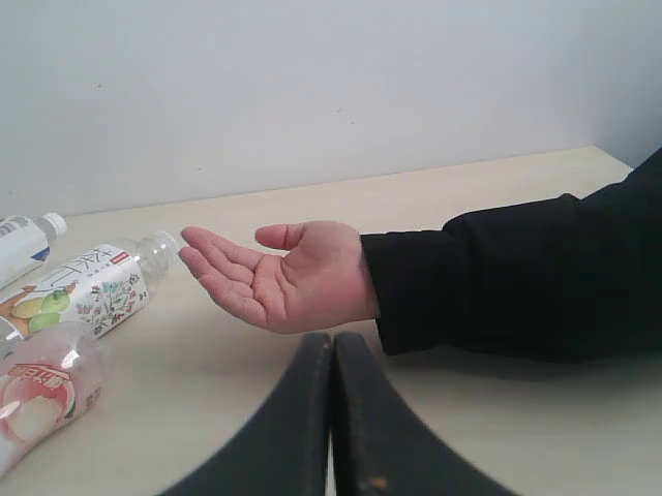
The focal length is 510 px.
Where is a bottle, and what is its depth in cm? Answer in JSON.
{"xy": [101, 286], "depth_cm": 45.4}
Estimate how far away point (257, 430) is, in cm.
7.6
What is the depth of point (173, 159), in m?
0.71
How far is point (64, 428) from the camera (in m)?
0.36
